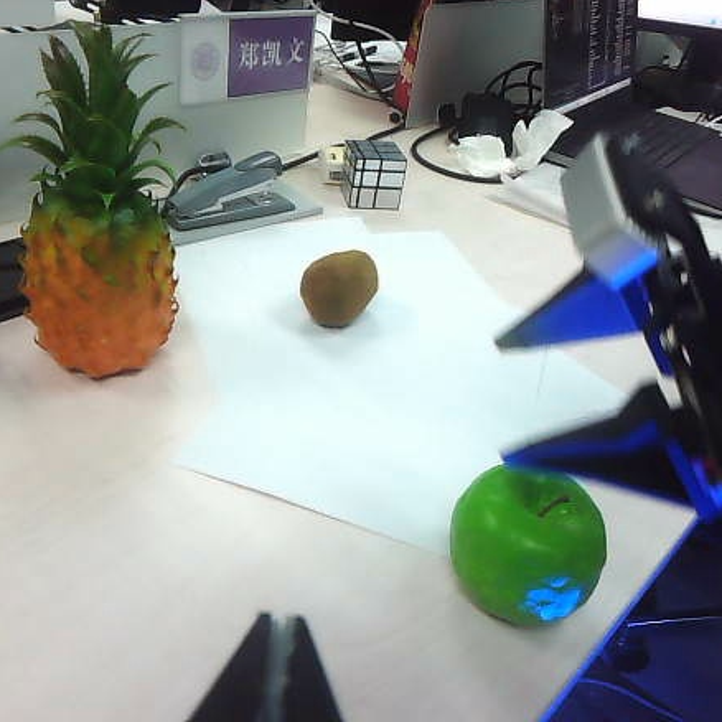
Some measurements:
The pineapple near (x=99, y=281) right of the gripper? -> no
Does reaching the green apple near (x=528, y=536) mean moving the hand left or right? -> right
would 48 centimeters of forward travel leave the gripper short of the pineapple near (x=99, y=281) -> no
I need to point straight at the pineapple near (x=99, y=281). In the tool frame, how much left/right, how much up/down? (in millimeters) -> left by 155 millimeters, down by 124 millimeters
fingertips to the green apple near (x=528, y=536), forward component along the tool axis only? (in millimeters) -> 206 millimeters
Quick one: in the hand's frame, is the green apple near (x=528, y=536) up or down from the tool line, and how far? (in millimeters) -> down by 186 millimeters
